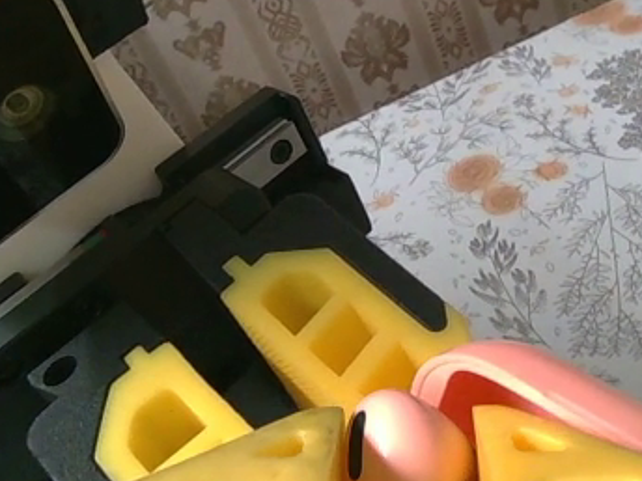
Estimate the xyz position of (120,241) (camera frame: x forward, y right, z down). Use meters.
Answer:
(0.143, -0.038, 0.000)

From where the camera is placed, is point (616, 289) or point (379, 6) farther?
point (379, 6)

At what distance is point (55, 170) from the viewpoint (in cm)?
12.0

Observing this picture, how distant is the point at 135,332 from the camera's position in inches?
5.10

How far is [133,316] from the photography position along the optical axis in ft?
0.433

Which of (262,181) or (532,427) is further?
(262,181)

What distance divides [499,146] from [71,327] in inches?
16.63

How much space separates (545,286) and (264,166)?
28.0cm

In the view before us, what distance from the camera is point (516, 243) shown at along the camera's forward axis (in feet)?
1.439

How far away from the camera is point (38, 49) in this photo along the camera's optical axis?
10.2cm

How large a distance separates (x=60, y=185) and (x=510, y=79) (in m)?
0.510

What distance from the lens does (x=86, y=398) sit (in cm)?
12.4

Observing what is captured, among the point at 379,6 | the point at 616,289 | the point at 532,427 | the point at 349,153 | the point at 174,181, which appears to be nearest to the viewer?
the point at 532,427

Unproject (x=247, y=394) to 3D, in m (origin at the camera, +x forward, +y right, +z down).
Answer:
(0.162, -0.015, 0.032)

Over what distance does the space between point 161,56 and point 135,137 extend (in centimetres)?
51.7

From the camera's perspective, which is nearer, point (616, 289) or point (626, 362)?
point (626, 362)

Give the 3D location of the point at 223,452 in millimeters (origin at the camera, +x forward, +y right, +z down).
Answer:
(83, -10, 23)

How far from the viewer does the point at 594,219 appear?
1.397 ft

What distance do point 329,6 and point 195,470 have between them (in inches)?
24.06

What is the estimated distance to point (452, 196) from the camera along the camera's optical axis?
1.625 feet

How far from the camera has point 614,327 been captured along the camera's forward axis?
14.39 inches

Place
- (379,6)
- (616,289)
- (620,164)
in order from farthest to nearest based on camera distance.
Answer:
(379,6)
(620,164)
(616,289)

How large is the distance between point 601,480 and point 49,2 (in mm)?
89
